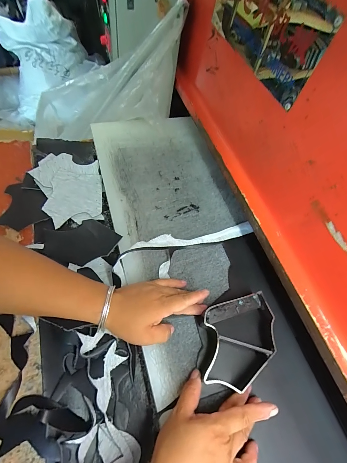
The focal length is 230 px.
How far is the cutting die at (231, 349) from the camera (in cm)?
34.4
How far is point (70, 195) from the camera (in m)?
0.464
